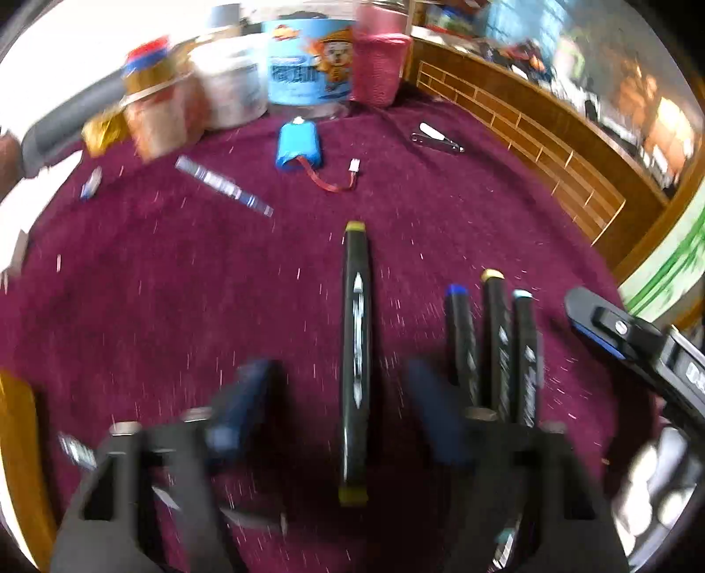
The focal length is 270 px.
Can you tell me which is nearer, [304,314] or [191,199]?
[304,314]

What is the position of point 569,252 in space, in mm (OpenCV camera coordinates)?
(223, -36, 191)

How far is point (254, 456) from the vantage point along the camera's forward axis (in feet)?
0.33

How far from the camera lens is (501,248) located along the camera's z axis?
0.18 meters

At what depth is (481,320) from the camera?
15.0 centimetres

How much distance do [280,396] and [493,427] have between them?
9.0 centimetres

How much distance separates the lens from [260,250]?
157 mm

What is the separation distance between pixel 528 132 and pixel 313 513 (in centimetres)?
93.6

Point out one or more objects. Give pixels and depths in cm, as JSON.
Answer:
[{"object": "cartoon label", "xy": [308, 67], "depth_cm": 20.2}, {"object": "blue battery pack", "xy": [296, 148], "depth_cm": 19.3}, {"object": "pink knitted cup", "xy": [378, 67], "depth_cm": 24.3}, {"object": "metal nail clipper", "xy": [435, 139], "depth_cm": 25.1}]

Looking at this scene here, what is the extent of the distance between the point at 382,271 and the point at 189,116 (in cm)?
25.5

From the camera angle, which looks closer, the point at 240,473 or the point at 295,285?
the point at 240,473

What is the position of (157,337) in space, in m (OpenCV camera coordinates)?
(-0.098, 0.026, 0.121)

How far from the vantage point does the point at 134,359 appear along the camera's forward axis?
11.2cm

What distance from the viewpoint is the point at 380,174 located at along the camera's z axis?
20.8 centimetres

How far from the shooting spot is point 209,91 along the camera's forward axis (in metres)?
0.21

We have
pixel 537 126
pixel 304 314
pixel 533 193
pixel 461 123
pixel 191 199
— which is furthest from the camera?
pixel 537 126

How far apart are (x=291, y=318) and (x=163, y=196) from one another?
14.9 centimetres

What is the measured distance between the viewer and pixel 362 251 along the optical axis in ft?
0.48
